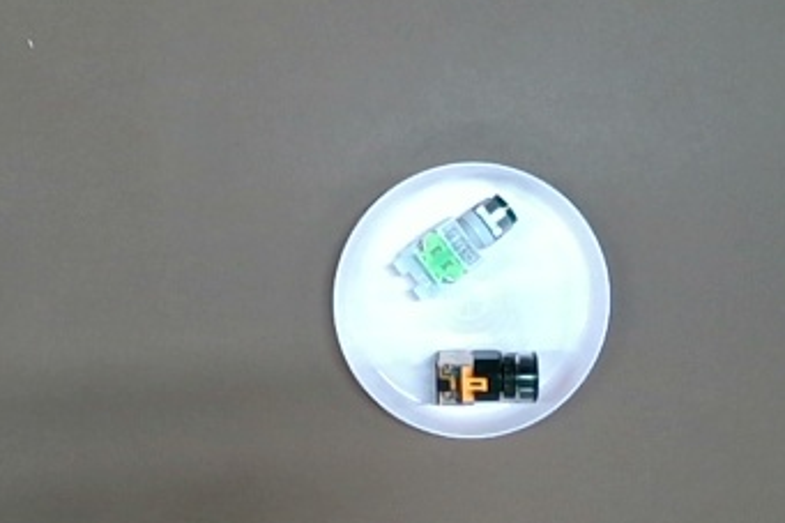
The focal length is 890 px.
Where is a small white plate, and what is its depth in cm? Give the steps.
Location: (532, 298)
Opposite edges: (334, 300), (608, 300)
Apparent size = 608 - 334 = 274 px
True size ~ 18.3 cm
Depth = focal length * true size / apparent size = 890 * 18.3 / 274 = 59.4 cm
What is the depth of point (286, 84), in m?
0.601
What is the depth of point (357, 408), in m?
0.618
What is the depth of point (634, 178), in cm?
60.2
